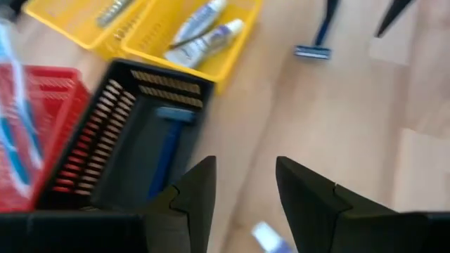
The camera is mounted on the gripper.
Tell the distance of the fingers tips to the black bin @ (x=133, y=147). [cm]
17.6 cm
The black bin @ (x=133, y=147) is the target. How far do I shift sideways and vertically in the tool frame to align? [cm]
11.1 cm left, then 4.8 cm down
